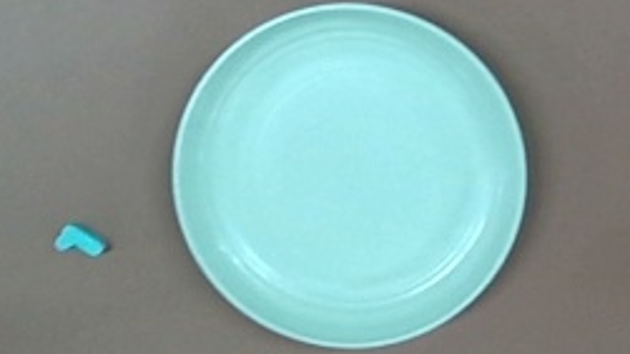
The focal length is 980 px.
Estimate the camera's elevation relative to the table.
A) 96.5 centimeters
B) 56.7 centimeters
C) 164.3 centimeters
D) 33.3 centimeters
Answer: B
